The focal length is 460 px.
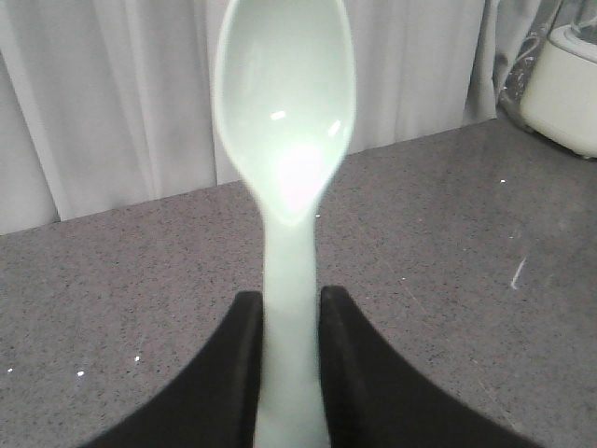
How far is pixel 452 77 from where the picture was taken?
799 millimetres

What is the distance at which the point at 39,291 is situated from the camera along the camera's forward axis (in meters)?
0.568

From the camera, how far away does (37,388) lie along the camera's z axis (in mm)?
474

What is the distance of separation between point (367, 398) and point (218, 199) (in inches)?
25.48

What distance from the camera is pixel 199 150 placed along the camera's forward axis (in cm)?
69.3

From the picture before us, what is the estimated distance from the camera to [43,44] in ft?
1.703

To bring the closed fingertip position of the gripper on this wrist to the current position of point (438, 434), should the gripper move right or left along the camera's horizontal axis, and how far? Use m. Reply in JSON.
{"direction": "right", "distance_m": 0.019}

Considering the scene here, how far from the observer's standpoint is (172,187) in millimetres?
705

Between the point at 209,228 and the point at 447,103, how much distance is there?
486 mm

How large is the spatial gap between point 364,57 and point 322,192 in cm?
63.5

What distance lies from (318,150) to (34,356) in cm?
49.6

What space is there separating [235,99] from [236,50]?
1.4 centimetres

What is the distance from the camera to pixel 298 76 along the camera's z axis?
14.0 centimetres

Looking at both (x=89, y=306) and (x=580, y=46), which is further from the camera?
(x=580, y=46)

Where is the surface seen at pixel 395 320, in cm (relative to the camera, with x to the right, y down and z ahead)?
(12.4, 13.2, 54.0)

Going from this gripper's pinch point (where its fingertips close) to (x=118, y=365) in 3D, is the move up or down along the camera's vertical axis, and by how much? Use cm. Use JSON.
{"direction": "down", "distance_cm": 13.8}

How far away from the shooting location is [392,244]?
0.634 meters

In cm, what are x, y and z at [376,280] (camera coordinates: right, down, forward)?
(11.1, 9.3, 58.5)

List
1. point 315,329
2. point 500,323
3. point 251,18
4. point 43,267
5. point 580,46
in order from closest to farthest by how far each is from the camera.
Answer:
point 315,329, point 251,18, point 500,323, point 43,267, point 580,46

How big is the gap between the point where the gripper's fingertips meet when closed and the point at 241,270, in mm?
482

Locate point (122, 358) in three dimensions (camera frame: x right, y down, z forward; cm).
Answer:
(-17.9, 16.3, 50.0)

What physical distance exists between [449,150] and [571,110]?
19.5 cm

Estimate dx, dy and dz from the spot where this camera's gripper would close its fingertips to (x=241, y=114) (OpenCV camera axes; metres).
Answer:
(-0.014, -0.058, 0.016)

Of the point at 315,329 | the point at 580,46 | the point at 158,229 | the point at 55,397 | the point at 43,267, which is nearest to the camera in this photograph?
the point at 315,329

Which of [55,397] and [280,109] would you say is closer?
[280,109]

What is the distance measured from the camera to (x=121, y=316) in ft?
1.774
